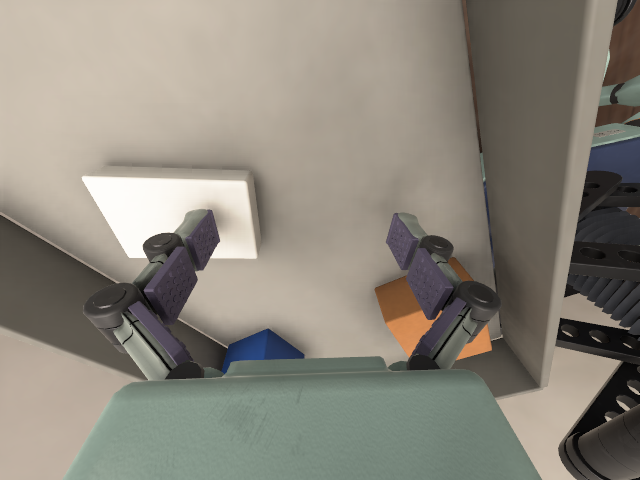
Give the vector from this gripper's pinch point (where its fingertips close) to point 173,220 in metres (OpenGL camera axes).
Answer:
(-0.084, 0.004, -0.003)

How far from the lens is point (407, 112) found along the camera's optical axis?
131mm

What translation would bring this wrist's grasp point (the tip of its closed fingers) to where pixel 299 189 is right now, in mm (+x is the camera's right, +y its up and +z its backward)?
(-5, 26, -16)

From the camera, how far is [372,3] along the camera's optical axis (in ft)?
0.339

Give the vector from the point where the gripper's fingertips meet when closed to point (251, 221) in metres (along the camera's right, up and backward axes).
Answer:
(-0.036, 0.003, -0.007)

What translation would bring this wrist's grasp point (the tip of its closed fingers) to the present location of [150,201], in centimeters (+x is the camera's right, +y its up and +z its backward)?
(-9.2, 1.4, 0.6)

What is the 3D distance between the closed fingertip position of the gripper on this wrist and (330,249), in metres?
0.056

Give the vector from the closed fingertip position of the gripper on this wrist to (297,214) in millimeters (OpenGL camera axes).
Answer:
(-8, 10, -28)

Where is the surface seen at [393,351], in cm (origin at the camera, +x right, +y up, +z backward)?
(9.8, -14.9, -30.1)

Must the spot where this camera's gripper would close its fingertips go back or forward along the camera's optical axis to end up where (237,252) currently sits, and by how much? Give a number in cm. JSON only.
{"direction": "forward", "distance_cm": 2.1}

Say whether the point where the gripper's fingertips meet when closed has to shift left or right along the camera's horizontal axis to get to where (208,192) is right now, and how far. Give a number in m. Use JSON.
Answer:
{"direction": "left", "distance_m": 0.057}

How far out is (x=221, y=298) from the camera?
219 millimetres

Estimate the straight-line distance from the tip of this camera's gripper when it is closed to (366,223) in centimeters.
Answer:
5.8

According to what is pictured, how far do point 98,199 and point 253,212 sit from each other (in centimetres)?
8.7

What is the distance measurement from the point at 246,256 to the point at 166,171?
0.072 meters

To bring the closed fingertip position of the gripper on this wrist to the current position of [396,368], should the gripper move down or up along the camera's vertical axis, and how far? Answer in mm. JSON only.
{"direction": "down", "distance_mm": 44}

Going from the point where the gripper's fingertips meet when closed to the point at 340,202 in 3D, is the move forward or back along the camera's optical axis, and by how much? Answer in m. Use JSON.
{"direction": "forward", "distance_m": 0.024}

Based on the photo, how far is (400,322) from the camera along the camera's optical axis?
0.189m

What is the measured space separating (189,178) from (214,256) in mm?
57

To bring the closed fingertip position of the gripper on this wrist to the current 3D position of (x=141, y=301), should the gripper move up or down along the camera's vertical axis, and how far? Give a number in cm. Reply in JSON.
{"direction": "down", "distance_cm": 3.1}
